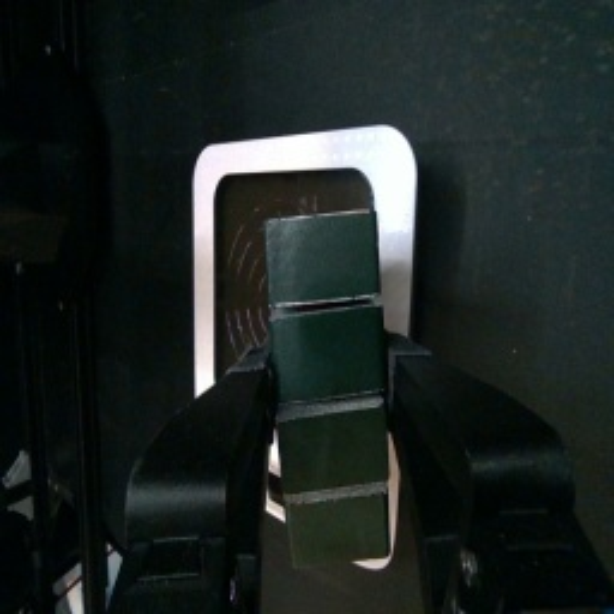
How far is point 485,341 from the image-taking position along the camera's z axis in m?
0.20

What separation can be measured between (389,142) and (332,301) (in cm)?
9.7

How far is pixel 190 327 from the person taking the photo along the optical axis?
14.35 inches

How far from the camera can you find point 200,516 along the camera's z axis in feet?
0.23

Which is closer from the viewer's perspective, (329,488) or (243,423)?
(243,423)

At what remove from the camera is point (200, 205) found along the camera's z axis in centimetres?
28.7

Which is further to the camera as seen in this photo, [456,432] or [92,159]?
[92,159]

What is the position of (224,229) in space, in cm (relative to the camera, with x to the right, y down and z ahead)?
(-6.1, -4.4, 27.8)

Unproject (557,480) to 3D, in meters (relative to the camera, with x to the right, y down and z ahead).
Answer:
(0.048, 0.025, 0.071)

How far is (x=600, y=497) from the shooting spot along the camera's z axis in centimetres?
16.9

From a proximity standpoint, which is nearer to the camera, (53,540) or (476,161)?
(476,161)

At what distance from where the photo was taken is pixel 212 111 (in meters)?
0.32

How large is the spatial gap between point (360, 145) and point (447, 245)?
6.2 cm

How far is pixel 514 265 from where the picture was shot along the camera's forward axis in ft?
0.60

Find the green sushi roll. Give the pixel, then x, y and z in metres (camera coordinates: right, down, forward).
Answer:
(320, 387), at (0.004, 0.019, 0.121)

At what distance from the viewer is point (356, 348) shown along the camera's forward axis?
12.0 cm

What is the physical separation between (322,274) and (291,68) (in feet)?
0.60

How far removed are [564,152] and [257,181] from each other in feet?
0.57
